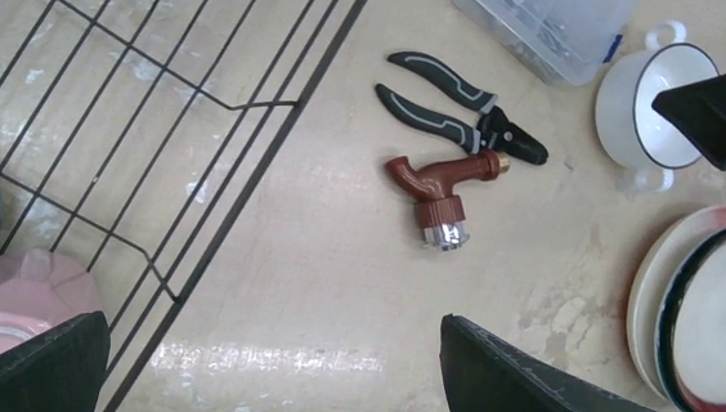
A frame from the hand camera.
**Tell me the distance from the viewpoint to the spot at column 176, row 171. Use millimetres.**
398

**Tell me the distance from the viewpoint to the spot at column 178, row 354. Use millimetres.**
408

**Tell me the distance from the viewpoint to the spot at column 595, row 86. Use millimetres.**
550

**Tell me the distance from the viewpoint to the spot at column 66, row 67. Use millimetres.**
360

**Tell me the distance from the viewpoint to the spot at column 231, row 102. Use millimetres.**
410

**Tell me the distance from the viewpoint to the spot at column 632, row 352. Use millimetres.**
570

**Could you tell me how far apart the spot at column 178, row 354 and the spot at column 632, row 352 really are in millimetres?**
437

